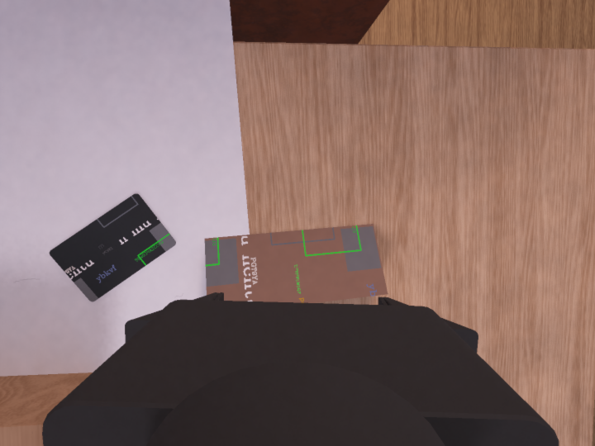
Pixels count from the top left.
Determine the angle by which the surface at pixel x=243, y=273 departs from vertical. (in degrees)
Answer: 66
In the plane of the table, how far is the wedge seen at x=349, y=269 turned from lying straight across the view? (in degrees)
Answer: 4
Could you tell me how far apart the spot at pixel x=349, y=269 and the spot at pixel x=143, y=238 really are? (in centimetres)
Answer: 17.9
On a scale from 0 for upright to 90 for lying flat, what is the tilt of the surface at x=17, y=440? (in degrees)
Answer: 90
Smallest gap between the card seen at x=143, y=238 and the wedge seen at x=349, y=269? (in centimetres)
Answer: 2.4
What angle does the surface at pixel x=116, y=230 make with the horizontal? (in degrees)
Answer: 0
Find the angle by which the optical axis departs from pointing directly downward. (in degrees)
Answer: 10
